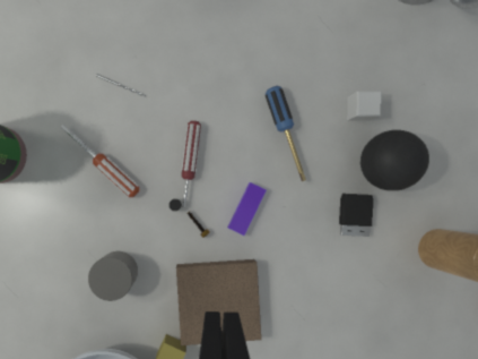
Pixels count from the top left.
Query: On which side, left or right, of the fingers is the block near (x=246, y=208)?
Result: Right
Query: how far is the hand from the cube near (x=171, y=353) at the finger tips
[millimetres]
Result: 302 millimetres
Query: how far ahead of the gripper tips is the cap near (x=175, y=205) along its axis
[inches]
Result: 10.2 inches
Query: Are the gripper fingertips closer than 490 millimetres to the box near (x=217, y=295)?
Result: Yes
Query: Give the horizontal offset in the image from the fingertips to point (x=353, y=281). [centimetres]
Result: 17.6 centimetres right
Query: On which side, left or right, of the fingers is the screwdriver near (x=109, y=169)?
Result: Left
